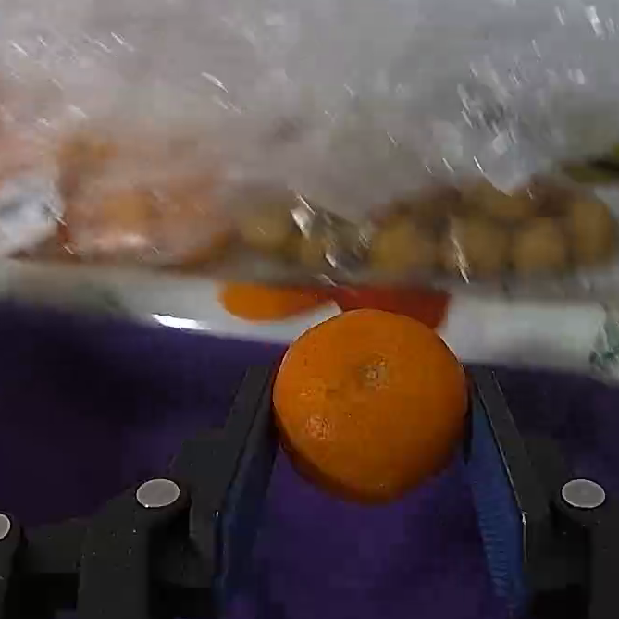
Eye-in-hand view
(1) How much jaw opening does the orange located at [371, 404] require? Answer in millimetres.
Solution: Best guess: 37 mm.
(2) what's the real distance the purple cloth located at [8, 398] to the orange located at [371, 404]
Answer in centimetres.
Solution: I'd say 18.0 cm.
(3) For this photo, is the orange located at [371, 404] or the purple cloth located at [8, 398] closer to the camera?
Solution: The orange is nearer.
